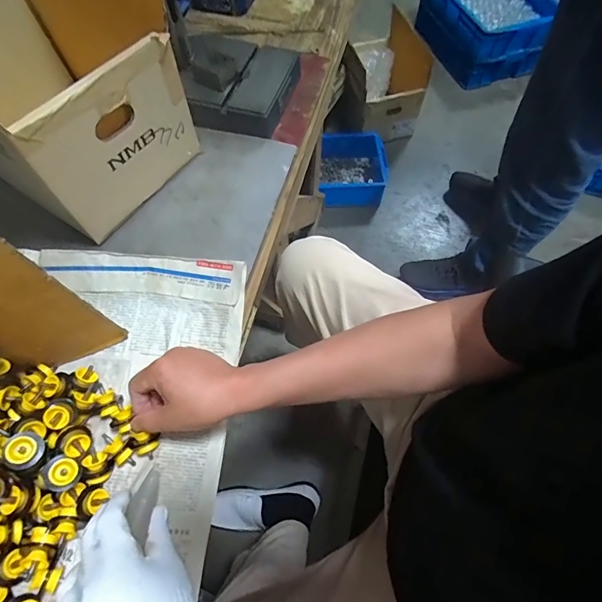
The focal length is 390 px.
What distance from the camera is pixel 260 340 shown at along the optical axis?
1.151 meters

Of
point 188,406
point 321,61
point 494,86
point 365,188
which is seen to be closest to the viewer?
point 188,406

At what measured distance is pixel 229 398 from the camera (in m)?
0.389

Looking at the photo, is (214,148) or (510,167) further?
(510,167)

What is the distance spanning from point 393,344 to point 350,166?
1166 mm

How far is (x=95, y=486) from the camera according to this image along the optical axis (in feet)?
1.371

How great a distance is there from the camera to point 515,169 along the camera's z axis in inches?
31.61

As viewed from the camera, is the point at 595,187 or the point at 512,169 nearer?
the point at 512,169

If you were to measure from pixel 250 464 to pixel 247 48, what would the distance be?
3.159 feet

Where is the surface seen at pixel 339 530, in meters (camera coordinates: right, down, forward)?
(0.095, 0.568, 0.958)

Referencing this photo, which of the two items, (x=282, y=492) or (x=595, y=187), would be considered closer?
(x=282, y=492)

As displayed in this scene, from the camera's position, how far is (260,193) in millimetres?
597

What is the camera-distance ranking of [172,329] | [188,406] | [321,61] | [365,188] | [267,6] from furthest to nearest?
[365,188]
[267,6]
[321,61]
[172,329]
[188,406]

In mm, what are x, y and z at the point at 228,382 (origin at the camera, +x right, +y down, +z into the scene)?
(-74, 83, 392)

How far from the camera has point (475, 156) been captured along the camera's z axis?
1.441 metres

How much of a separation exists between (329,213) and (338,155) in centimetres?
24.4

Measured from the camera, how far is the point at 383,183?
4.168ft

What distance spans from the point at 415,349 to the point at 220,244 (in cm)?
32.7

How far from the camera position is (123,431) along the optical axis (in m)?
0.434

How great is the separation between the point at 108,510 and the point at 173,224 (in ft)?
1.274

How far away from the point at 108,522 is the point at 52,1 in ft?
2.334

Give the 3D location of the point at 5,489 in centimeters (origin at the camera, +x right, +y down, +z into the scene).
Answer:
(-28.7, 18.3, 37.5)

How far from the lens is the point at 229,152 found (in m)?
0.625
